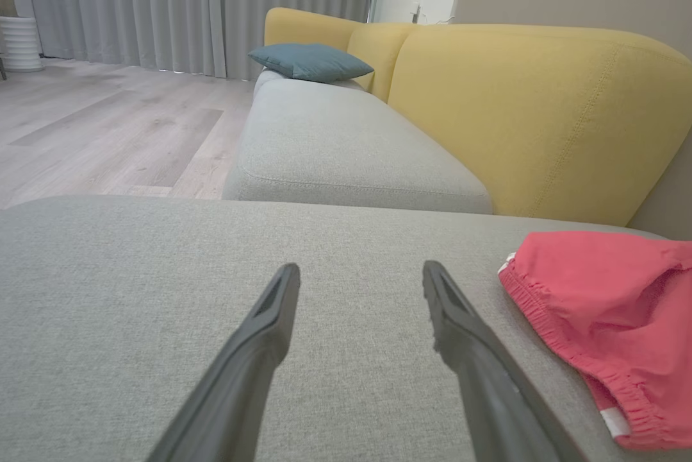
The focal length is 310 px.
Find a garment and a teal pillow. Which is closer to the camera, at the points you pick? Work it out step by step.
Garment: pixel (641, 321), depth ~ 23.4 cm
Teal pillow: pixel (311, 61), depth ~ 147.3 cm
Compare the depths: 23.4 < 147.3
Answer: garment
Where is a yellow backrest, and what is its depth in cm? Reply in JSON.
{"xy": [525, 109], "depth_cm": 65.5}
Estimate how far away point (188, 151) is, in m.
1.411
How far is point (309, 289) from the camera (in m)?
0.263
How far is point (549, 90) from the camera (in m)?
0.600
